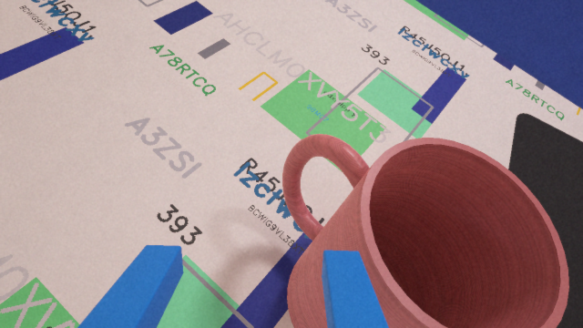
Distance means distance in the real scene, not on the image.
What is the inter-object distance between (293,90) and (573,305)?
0.25m

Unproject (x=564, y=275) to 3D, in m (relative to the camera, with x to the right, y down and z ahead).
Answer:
(0.090, 0.037, 0.119)

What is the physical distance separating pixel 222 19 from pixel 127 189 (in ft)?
0.58

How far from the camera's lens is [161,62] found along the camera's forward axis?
0.907 ft

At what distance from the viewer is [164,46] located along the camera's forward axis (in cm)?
28.5

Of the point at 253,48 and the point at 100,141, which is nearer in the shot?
the point at 100,141

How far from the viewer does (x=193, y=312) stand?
0.19 meters

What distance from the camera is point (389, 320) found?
0.11 meters

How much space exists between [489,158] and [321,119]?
0.15 metres

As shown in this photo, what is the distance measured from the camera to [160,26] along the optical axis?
296 millimetres

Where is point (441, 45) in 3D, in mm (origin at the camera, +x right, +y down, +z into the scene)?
(153, -121, 370)

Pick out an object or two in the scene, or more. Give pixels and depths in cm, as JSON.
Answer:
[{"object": "mug", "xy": [431, 238], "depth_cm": 18.5}]

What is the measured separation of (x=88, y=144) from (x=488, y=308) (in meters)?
0.23

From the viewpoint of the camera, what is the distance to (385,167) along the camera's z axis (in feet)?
0.46

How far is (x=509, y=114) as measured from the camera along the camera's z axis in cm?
33.6

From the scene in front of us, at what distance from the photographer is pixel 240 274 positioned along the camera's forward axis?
0.679 feet

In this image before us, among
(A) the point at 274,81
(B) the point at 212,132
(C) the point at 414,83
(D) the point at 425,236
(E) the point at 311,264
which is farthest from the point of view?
(C) the point at 414,83

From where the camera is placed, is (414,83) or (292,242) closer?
(292,242)
